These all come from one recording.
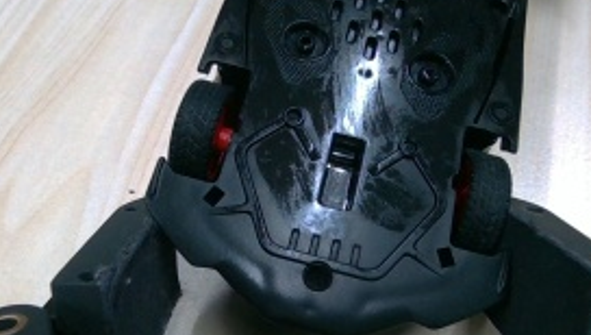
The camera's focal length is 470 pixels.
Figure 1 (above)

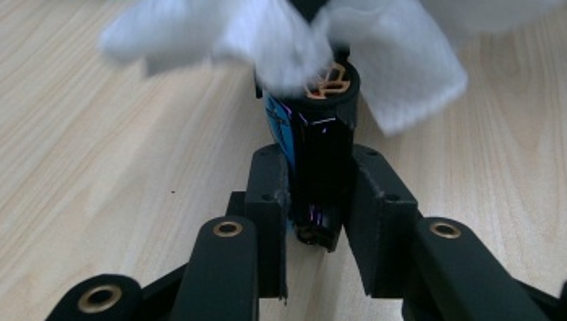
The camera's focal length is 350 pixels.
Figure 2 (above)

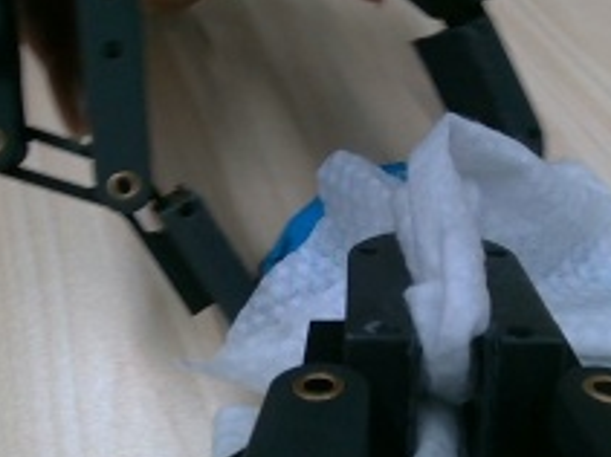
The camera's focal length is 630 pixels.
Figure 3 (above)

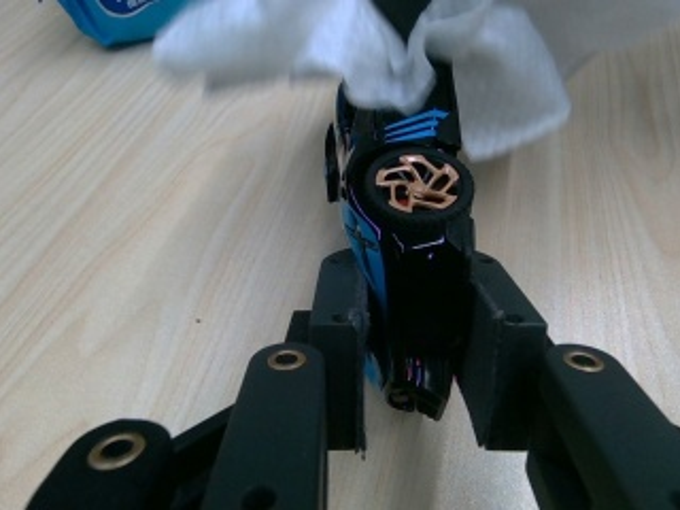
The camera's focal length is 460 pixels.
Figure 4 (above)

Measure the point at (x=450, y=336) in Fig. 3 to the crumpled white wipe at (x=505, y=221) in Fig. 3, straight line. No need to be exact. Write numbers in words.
Three centimetres.

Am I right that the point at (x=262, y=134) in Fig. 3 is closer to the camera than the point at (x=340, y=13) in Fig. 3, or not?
Yes.

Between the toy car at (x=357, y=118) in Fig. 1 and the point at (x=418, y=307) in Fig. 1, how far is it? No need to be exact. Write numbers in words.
Three centimetres.

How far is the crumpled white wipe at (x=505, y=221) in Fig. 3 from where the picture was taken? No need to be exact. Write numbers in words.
Nine centimetres.

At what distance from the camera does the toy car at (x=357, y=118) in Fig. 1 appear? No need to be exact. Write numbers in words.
Eight centimetres.

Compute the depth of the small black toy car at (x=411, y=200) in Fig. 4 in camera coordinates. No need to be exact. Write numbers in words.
Eight centimetres.

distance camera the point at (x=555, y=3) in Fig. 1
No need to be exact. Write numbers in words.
Fourteen centimetres.

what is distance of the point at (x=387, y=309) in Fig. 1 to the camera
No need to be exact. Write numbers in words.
Seven centimetres.

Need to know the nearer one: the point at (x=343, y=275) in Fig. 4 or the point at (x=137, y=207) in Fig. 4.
The point at (x=343, y=275) in Fig. 4.

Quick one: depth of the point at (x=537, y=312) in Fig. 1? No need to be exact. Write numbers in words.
Seven centimetres.

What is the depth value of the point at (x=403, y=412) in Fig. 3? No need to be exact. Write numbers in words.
Seven centimetres.

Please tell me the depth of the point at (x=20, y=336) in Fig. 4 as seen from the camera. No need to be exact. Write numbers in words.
Fifteen centimetres.

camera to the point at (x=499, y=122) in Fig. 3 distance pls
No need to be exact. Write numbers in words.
Fourteen centimetres.

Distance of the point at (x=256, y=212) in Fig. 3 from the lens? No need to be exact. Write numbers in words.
Seventeen centimetres.

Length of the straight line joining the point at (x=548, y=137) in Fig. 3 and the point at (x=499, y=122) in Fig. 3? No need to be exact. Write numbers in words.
Four centimetres.

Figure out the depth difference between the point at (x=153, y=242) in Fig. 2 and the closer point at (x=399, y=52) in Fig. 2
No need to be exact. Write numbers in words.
Four centimetres.

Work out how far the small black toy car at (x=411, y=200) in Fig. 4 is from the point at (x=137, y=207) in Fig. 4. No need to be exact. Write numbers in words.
Fourteen centimetres.

